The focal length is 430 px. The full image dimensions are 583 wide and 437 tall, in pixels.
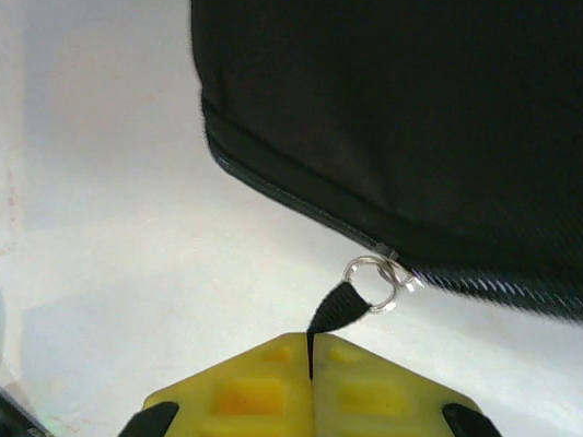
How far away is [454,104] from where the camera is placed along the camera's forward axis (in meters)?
0.137

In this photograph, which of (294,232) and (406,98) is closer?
(406,98)

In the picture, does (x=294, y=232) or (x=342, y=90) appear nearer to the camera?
(x=342, y=90)

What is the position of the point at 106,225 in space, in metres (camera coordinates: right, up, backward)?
(-0.127, -0.005, -0.297)

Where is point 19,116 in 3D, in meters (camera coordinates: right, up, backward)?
(-0.221, 0.083, -0.348)

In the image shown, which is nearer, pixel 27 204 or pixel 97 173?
pixel 97 173

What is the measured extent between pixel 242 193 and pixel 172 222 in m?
0.059

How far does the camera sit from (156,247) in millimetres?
270

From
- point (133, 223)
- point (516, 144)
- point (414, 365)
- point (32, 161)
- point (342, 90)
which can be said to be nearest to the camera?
point (516, 144)

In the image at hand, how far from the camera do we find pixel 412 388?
6.9 cm

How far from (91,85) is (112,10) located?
0.170 feet

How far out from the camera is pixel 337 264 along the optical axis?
20.0 centimetres

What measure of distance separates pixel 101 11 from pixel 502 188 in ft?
0.879

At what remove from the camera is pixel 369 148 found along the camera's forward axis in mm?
153

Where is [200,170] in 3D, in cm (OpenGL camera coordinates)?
(-5.1, 2.7, -24.1)

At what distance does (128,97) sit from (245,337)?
0.164m

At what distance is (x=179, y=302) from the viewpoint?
265mm

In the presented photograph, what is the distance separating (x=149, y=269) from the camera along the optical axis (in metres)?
0.277

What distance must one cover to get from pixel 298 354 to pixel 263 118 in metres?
0.117

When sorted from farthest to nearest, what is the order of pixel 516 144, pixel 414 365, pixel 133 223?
pixel 133 223 > pixel 414 365 > pixel 516 144

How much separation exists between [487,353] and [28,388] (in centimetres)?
39.8

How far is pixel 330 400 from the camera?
0.066m

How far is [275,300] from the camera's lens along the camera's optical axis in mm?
223
